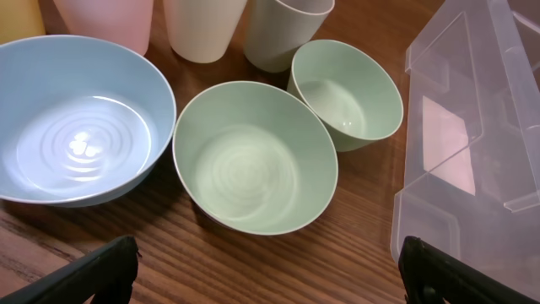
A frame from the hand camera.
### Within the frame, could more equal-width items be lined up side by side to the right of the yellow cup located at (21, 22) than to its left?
yes

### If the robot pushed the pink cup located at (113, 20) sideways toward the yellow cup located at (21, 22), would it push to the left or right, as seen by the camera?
left

